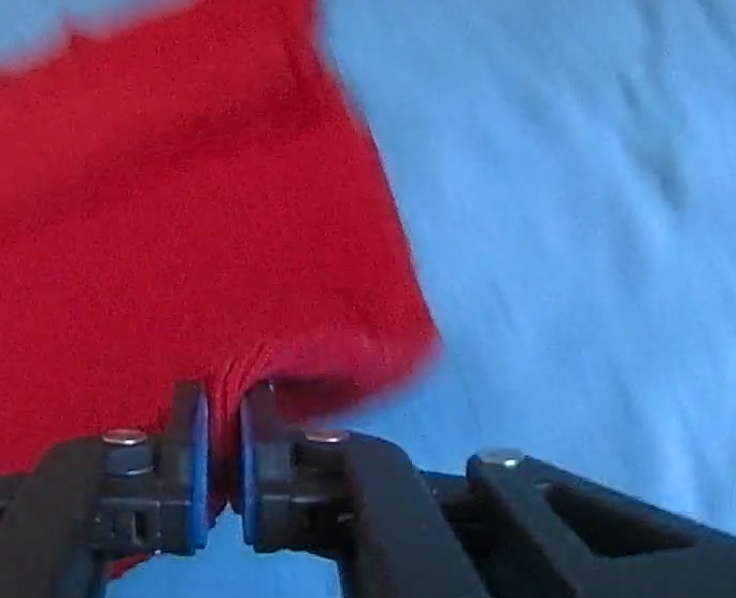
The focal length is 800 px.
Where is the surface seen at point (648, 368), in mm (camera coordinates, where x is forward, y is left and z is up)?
(257, -94, -24)

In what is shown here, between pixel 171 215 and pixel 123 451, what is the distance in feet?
0.960

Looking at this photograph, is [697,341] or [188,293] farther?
[188,293]

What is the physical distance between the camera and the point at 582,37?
0.376 metres

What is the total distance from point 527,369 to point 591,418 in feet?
0.098

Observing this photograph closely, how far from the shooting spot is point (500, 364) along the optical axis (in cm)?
27.5

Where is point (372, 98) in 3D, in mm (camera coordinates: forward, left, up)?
(396, -4, 101)

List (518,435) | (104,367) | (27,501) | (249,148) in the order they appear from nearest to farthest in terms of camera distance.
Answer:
1. (27,501)
2. (518,435)
3. (104,367)
4. (249,148)

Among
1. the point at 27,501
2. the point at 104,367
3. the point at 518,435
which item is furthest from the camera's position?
the point at 104,367

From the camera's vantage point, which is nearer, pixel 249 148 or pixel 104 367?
pixel 104 367

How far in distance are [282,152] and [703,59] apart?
0.209 metres

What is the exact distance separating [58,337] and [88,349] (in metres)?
0.022

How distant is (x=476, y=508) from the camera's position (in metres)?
0.093

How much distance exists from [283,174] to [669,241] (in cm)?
18.1

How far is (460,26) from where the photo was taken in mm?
415

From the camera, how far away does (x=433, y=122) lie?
1.216ft

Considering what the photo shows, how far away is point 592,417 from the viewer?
251mm

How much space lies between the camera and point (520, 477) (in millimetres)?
94

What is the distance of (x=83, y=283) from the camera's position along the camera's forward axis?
1.197 ft

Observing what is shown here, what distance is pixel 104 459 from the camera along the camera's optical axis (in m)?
0.094

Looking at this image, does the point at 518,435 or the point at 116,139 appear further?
the point at 116,139

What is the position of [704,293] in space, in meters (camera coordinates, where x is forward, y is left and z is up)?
(0.267, -0.120, 0.000)

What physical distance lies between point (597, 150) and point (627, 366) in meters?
0.106
